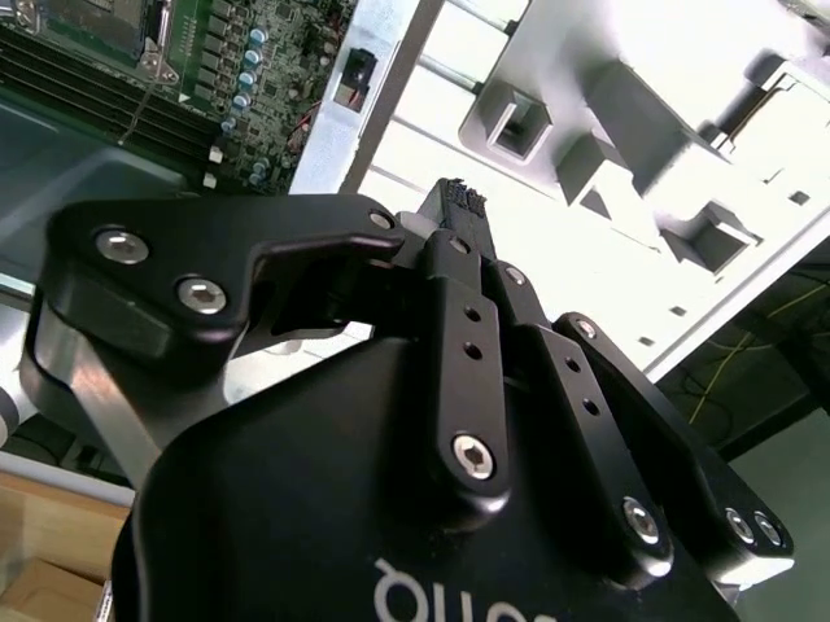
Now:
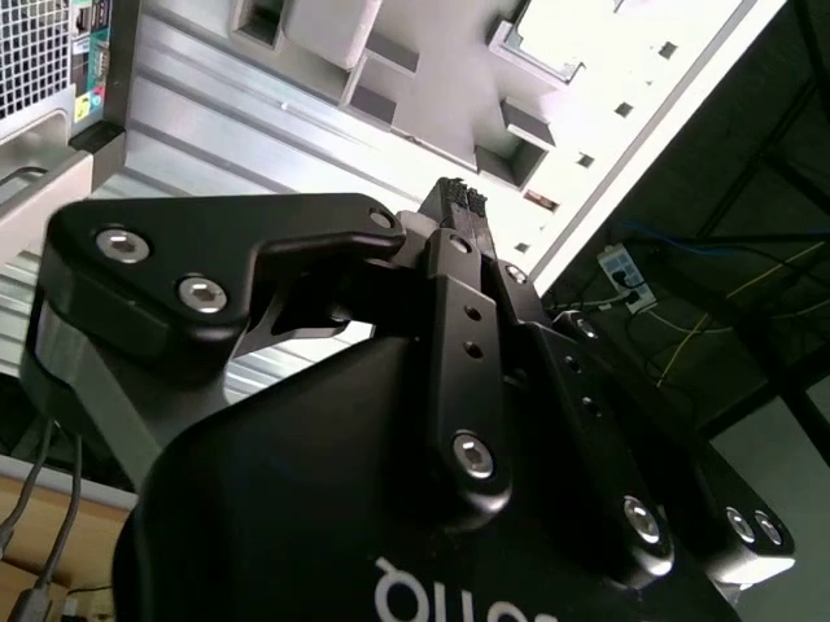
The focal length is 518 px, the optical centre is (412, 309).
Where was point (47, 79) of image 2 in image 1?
hidden
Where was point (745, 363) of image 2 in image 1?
[783, 378]
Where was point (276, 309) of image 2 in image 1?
on the gripper
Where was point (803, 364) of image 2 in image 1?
out of view
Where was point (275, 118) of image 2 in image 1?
hidden
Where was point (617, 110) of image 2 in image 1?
[792, 202]
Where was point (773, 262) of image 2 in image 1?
[816, 282]
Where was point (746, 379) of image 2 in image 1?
[783, 393]
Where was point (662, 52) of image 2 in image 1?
out of view
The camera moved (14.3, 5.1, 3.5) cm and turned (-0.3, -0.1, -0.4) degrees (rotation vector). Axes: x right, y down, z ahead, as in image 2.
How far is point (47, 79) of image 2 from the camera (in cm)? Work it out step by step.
Same point in image 1: hidden, so can't triangulate
Estimated depth: about 26.5 cm
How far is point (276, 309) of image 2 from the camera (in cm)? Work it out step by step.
Same point in image 1: it moves with the camera, so can't triangulate
Estimated depth: about 10.3 cm
